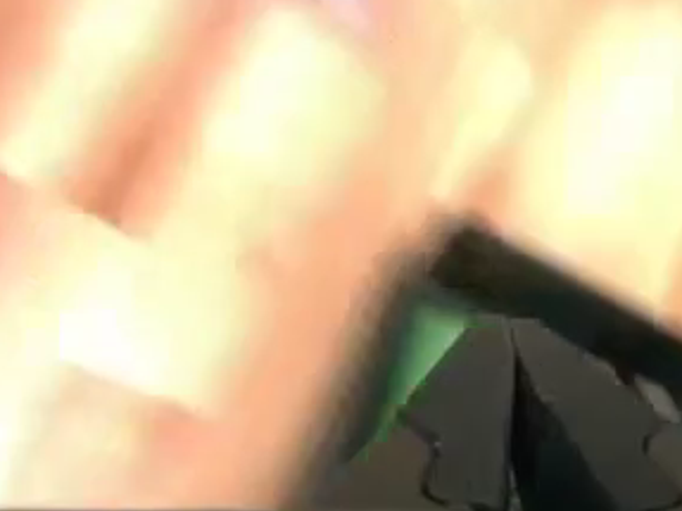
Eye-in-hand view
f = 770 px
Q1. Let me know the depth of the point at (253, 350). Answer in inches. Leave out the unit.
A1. 9.6

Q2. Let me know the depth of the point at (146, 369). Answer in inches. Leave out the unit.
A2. 9.3

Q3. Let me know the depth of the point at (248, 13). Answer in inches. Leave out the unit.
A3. 9.1

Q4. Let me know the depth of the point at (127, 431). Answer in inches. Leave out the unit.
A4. 9.3

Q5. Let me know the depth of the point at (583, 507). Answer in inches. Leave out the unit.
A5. 2.6

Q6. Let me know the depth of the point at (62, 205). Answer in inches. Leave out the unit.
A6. 8.8

